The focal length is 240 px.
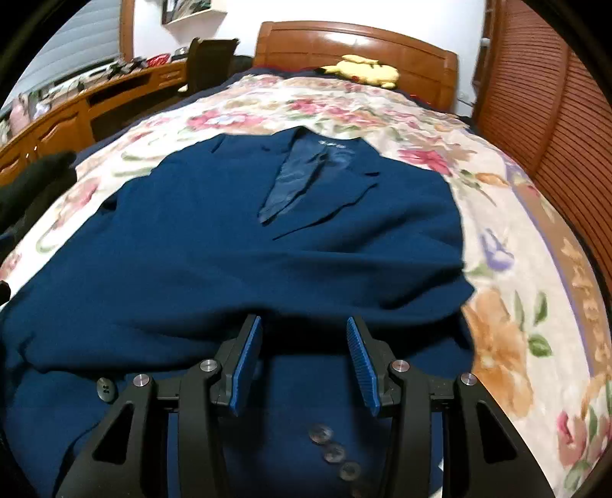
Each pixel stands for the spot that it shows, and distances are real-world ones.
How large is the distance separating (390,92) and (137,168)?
1.22 metres

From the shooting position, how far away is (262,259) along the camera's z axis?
0.14 meters

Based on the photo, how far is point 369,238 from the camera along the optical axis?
0.19 metres

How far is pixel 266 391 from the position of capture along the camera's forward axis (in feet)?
0.37

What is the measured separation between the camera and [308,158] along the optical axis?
0.30 metres

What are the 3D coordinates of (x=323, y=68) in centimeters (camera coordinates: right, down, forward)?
(11.7, -109.8, 104.3)

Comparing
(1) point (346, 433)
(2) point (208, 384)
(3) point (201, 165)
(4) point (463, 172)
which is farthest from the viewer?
(4) point (463, 172)

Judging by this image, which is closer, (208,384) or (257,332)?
(208,384)

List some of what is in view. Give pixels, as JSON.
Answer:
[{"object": "wooden desk", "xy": [88, 107]}]

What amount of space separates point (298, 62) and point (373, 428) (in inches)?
69.69

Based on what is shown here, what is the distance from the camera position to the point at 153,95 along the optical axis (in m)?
1.07

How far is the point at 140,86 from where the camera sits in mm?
916

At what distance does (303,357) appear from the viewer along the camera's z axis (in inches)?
5.12

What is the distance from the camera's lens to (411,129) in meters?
0.57

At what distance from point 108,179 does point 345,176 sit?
0.40 metres

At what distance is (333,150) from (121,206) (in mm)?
292

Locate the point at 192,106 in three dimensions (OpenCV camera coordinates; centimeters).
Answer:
(-40.0, -55.8, 66.7)

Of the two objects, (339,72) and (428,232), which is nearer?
(428,232)
